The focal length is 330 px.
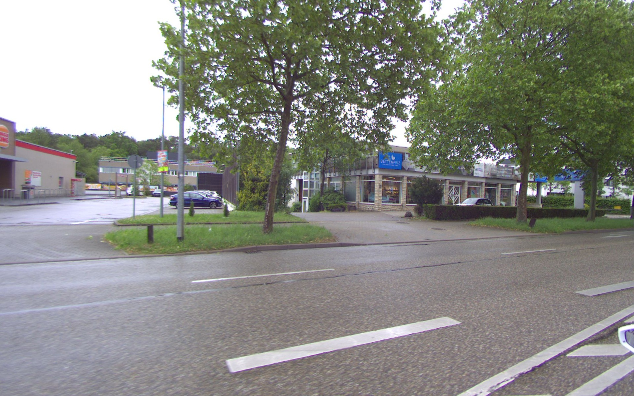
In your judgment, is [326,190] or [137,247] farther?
[326,190]

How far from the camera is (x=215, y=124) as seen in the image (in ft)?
41.8

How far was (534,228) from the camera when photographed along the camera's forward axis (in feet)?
57.8

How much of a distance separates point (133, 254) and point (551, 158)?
3519 centimetres

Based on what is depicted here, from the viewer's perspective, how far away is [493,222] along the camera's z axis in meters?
18.9

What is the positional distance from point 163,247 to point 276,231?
373cm

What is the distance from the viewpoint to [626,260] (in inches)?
343

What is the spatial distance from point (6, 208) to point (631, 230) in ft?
114

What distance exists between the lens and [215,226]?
1169 cm

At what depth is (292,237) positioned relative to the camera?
10946 mm

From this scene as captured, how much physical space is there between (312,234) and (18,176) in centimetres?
3400

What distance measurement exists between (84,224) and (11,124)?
2563cm

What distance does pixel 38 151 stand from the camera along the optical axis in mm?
33750

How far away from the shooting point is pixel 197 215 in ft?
50.9

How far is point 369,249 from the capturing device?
32.2ft

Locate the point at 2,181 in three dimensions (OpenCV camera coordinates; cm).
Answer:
(-2827, -161, 2900)

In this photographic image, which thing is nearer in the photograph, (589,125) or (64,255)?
(64,255)

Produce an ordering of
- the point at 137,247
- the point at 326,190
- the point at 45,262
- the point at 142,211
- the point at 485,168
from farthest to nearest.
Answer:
the point at 485,168, the point at 326,190, the point at 142,211, the point at 137,247, the point at 45,262

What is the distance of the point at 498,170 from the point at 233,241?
37369 mm

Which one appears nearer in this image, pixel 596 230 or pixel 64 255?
pixel 64 255

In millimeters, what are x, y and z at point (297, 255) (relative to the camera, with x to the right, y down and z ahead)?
(-579, 1403, 8553)

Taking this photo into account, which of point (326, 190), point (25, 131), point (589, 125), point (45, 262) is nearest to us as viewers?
point (45, 262)

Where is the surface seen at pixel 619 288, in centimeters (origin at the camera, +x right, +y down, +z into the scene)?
(527, 148, 571)
